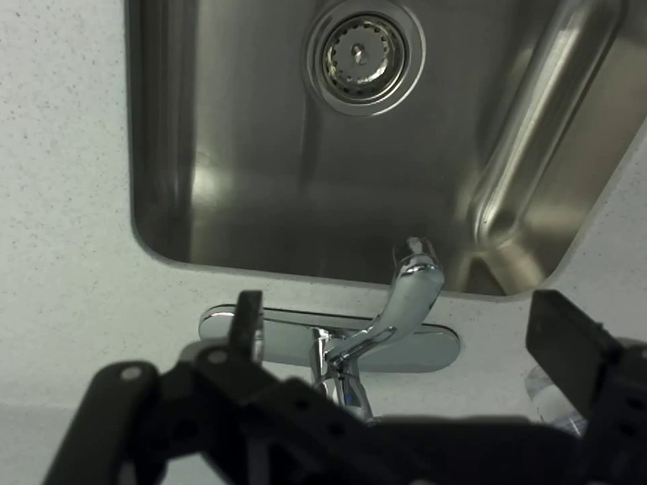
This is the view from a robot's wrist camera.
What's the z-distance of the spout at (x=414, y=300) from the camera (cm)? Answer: 26.7 cm.
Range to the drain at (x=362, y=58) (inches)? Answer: Depth: 19.7 in.
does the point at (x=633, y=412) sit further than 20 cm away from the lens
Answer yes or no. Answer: No.
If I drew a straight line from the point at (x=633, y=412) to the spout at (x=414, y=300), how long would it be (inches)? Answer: It's about 6.9 in.
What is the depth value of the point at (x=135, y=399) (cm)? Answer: The point at (x=135, y=399) sits about 9.7 cm away.
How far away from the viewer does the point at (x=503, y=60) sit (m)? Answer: It's about 0.505 m away.
